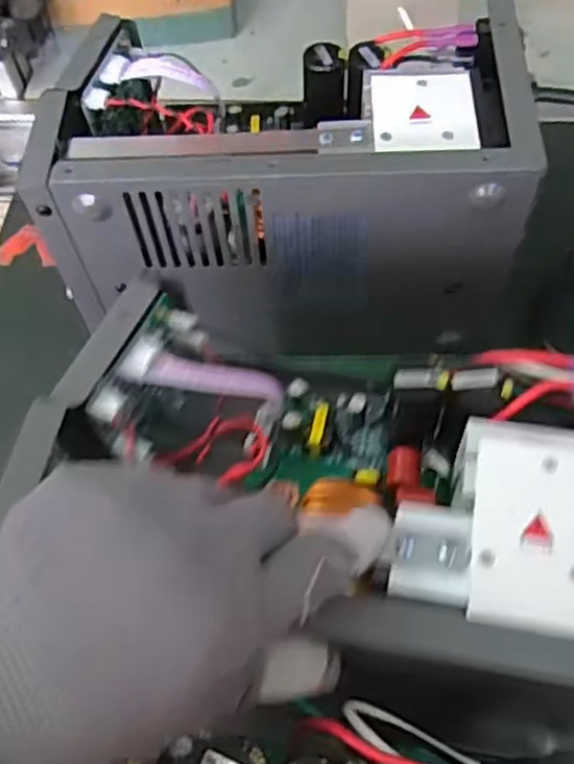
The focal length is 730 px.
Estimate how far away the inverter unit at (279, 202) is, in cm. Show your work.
Opposite edges: (17, 195), (545, 165)
Physical span: about 32.1 cm
Span in pixels = sqrt((545 - 17)^2 + (195 - 165)^2) = 529 px
Distance = focal length * physical span / span in pixels = 730 * 32.1 / 529 = 44.3 cm
